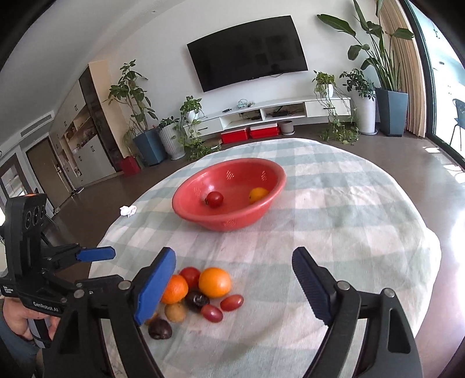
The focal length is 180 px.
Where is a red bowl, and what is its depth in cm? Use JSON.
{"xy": [233, 177], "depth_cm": 38.2}
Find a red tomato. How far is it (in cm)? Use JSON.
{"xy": [191, 273], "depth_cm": 20.6}
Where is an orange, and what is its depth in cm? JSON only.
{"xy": [215, 280], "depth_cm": 18.6}
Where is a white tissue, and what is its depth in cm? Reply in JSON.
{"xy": [126, 210], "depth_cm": 41.6}
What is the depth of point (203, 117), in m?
2.12
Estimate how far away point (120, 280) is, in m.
0.14
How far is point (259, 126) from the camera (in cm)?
204.4
